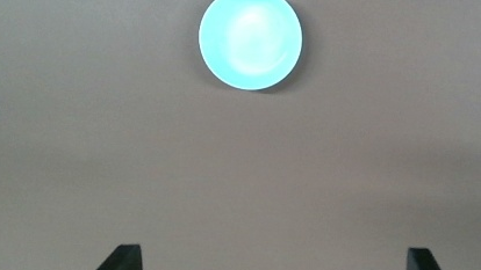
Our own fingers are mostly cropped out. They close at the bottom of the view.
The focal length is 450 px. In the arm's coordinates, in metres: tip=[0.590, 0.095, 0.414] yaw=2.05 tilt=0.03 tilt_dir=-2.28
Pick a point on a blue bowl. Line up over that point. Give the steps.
Blue bowl: pixel (251, 39)
Going straight down, the gripper lands at: (300, 111)
Offset right in the image ~ -0.059 m
Offset up in the image ~ 0.092 m
Image right, in the arm's axes = (cos(yaw), sin(yaw)) = (cos(2.05), sin(2.05)) = (-0.461, 0.887)
Image up, in the arm's axes = (-sin(yaw), cos(yaw)) = (-0.887, -0.461)
Move = offset right * image right + offset up * image up = -0.059 * (-0.461, 0.887) + 0.092 * (-0.887, -0.461) = (-0.054, -0.095) m
New position = tip + move = (0.590, 0.095) + (-0.054, -0.095) = (0.536, 0.000) m
Length of the move = sqrt((-0.054)**2 + (-0.095)**2) = 0.109 m
Lined up to begin with (within 0.02 m)? 0.109 >= 0.02, so no
